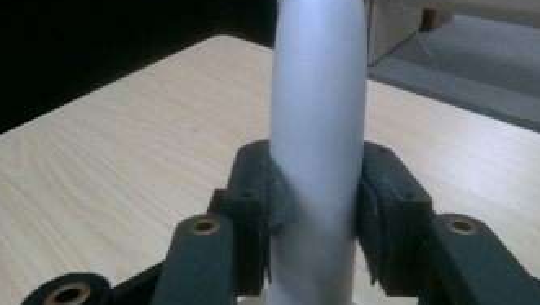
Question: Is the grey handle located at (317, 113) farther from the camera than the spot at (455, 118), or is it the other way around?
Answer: spot at (455, 118)

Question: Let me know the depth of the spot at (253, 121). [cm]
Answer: 39.8

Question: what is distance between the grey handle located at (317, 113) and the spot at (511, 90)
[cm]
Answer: 166.2

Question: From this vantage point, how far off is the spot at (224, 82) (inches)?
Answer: 18.5

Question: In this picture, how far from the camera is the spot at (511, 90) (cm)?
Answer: 140.8

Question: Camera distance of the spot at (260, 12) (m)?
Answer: 0.763

